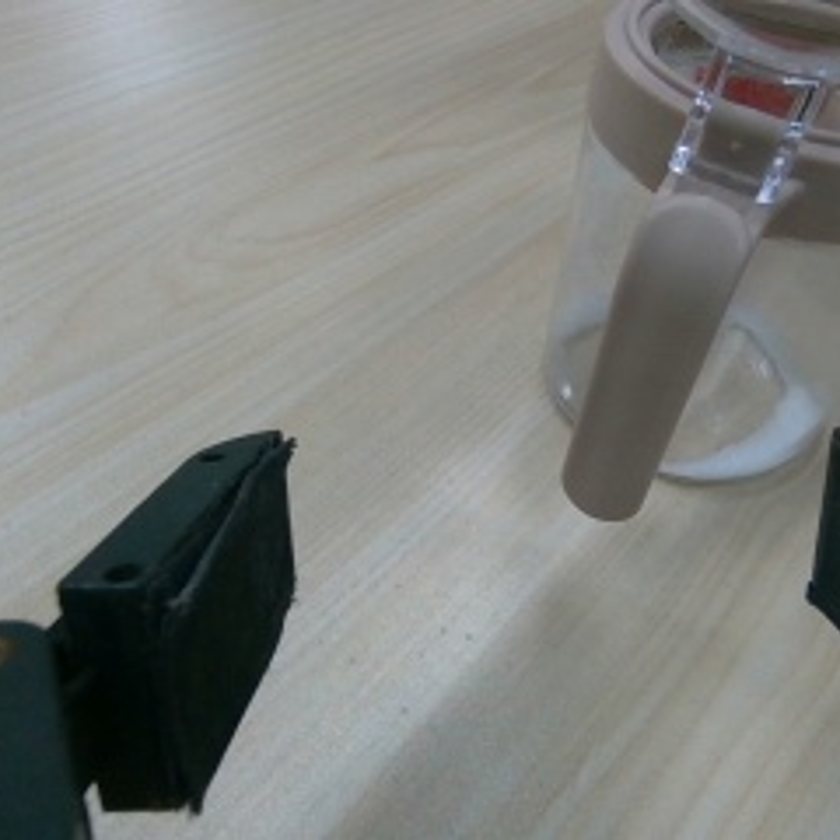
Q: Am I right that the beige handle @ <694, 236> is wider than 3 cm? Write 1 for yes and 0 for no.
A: 0
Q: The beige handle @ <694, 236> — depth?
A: 11.6 cm.
